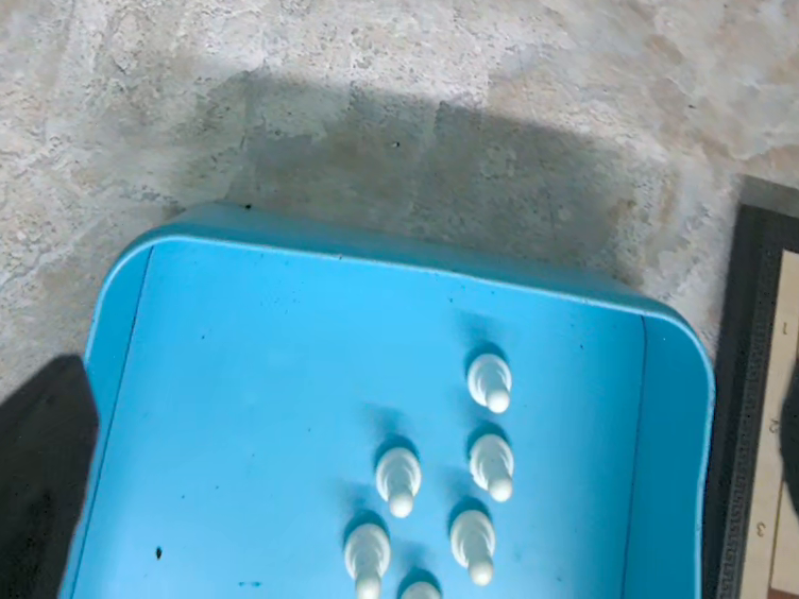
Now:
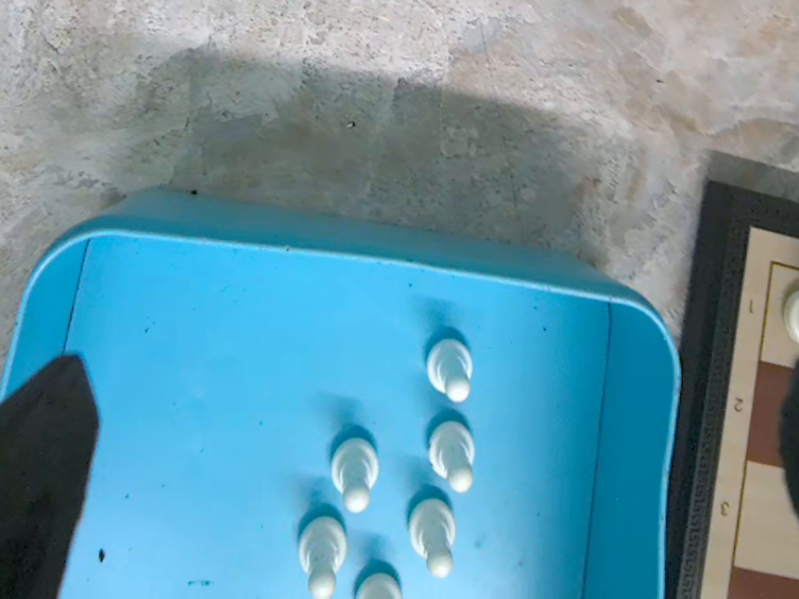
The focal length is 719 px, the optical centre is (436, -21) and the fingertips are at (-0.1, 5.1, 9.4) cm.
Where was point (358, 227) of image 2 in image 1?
[401, 243]
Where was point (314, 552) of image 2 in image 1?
[359, 557]
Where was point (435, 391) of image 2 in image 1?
[476, 403]
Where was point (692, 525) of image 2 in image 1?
[728, 544]
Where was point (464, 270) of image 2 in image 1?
[502, 281]
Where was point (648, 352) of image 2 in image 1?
[683, 367]
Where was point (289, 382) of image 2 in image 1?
[335, 392]
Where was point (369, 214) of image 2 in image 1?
[411, 231]
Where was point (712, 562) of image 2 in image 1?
[748, 583]
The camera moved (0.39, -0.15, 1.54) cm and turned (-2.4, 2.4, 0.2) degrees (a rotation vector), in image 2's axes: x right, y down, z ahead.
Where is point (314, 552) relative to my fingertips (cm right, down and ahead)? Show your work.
Same point in image 1: (359, 557)
Lens distortion: small
Corrected for the turn = (359, 557) rotated by (2.4, -2.4, -0.2) degrees = (333, 512)
Parallax in y = 512 − 552 = -40 px
Pixels from centre = 512 − (-21) = 533 px
Depth = (focal length × move down − pixels from centre × move ahead) / parallax = (719 × (-0.15) − 533 × 1.54) / (-40) = (-107.85 − 820.82) / (-40) = -928.67 / (-40) = 23.2 cm
Right of the camera ≈ -3.9 cm
Down from the camera ≈ 17.3 cm
Offset = (right, down, depth) − fingertips = (-3.9, 17.3, 23.2) − (-0.1, 5.1, 9.4) = (-3.8, 12.2, 13.8) cm
Between the fingers? no
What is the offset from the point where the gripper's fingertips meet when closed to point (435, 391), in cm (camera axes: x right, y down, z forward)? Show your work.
Same point in image 1: (476, 403)
Lens distortion: small
Corrected for the turn = (476, 403) rotated by (2.4, -2.4, -0.2) degrees = (447, 363)
Parallax in y = 363 − 391 = -28 px
Pixels from centre = 363 − (-21) = 384 px
Depth = (focal length × move down − pixels from centre × move ahead) / parallax = (719 × (-0.15) − 384 × 1.54) / (-28) = (-107.85 − 591.36) / (-28) = -699.21 / (-28) = 25.0 cm
Right of the camera ≈ 0.0 cm
Down from the camera ≈ 13.4 cm
Offset = (right, down, depth) − fingertips = (0.0, 13.4, 25.0) − (-0.1, 5.1, 9.4) = (0.1, 8.3, 15.6) cm
Between the fingers? no
